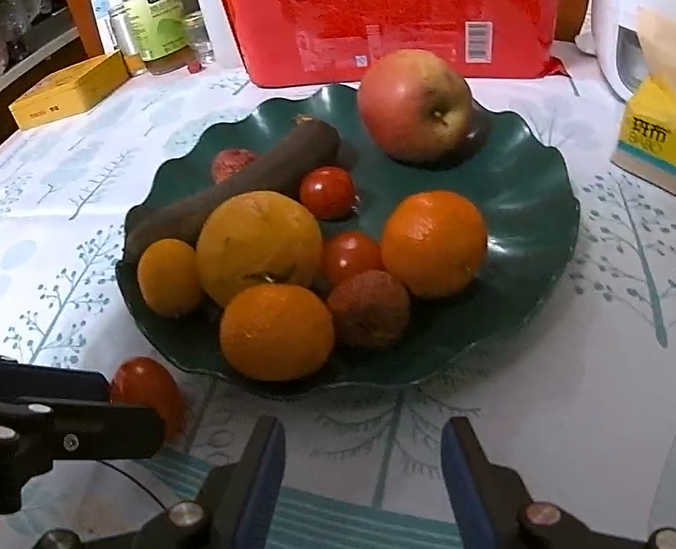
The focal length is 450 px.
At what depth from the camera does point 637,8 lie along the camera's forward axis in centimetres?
22.8

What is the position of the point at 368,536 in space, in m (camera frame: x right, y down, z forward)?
(0.010, 0.090, 0.135)

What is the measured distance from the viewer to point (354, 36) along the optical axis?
34.2cm

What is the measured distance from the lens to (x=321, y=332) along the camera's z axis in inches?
5.93

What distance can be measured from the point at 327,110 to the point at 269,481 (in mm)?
272

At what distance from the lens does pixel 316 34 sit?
0.344m

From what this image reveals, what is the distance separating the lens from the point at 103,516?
150mm

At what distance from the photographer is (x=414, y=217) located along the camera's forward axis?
0.570 feet

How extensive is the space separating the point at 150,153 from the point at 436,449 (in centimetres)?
33.3

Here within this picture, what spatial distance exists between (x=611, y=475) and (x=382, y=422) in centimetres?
9.2

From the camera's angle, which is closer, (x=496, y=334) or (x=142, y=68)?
(x=496, y=334)

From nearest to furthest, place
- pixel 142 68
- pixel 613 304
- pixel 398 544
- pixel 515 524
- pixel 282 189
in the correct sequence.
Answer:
pixel 515 524 → pixel 398 544 → pixel 613 304 → pixel 282 189 → pixel 142 68

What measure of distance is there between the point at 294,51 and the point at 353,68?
0.178ft

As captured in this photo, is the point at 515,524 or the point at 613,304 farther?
the point at 613,304

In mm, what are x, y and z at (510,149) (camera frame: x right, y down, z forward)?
(102, -77, 247)

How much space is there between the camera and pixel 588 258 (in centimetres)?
20.2

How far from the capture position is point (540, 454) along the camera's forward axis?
5.65 inches

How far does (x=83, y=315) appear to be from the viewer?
0.768 ft

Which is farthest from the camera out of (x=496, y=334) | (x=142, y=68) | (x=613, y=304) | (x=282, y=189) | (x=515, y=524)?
(x=142, y=68)

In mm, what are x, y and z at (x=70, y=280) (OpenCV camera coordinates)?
(-178, 1, 259)

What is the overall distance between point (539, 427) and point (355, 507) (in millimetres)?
76

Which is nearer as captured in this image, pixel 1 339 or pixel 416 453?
pixel 416 453

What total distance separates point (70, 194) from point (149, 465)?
0.281 metres
